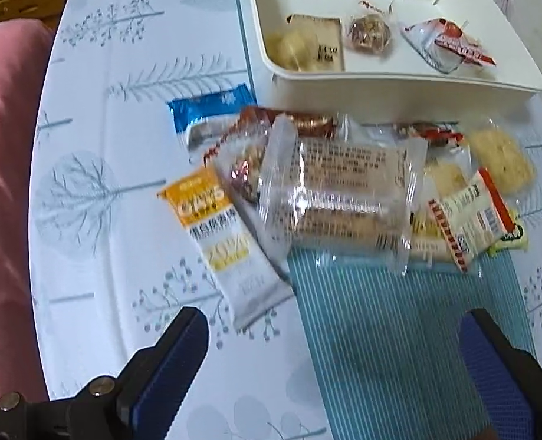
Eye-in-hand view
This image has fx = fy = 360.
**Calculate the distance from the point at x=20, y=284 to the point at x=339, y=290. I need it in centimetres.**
47.9

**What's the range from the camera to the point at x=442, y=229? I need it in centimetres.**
27.5

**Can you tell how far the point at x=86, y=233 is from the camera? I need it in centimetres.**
27.4

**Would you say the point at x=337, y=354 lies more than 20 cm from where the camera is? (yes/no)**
yes

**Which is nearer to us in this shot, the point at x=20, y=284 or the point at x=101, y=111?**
point at x=101, y=111

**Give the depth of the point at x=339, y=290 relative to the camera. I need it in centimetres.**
28.3

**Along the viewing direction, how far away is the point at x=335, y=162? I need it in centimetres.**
24.3

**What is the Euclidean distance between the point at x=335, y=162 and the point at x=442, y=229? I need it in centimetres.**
11.3

